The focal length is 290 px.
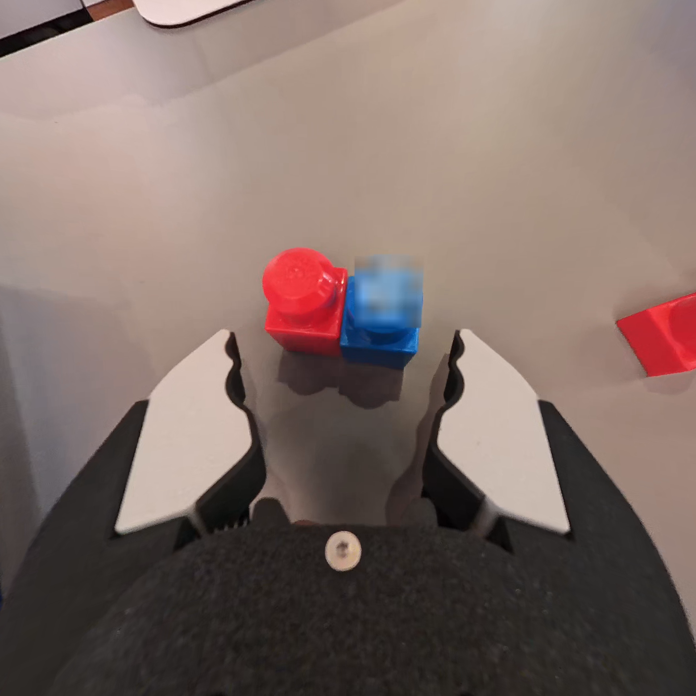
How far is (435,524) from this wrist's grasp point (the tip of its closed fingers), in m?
0.099

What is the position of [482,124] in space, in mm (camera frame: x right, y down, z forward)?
(87, -144, 189)

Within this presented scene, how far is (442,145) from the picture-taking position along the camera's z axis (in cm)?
18.6

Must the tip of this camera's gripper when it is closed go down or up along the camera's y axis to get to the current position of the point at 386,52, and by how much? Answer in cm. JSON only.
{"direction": "up", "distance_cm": 20.0}

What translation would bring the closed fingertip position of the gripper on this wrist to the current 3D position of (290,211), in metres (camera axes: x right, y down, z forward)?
(-0.034, -0.074, 0.035)

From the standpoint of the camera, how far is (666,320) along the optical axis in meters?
0.133

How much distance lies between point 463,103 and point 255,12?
0.176m

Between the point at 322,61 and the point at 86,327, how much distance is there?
0.235m

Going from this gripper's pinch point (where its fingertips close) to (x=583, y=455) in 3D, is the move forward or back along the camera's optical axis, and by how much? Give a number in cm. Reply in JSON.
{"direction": "back", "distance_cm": 7.4}

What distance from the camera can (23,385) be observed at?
0.514 ft

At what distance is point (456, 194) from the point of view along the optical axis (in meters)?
0.177

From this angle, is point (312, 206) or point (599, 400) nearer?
point (599, 400)

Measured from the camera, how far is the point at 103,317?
165 millimetres

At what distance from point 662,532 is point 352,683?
0.171 m

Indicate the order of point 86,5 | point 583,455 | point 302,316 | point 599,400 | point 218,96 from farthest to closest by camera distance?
point 86,5 → point 218,96 → point 599,400 → point 302,316 → point 583,455

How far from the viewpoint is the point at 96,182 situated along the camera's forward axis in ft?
0.618

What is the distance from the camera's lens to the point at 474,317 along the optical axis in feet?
0.517

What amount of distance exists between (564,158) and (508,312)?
0.363 ft

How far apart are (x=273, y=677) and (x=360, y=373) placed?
0.393ft

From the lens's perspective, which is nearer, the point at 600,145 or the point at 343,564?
the point at 343,564

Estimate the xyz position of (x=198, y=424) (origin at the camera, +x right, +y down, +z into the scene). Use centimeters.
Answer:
(-3.9, 2.0, 7.7)

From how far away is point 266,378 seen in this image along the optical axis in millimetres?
154

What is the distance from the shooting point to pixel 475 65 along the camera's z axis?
0.660 ft

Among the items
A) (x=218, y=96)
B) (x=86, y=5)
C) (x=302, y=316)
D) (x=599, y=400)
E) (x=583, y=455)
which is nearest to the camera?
(x=583, y=455)

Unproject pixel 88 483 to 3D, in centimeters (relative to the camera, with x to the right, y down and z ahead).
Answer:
(-5.6, 2.9, 6.3)

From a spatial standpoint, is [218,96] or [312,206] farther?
[218,96]

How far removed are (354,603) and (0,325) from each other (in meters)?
0.239
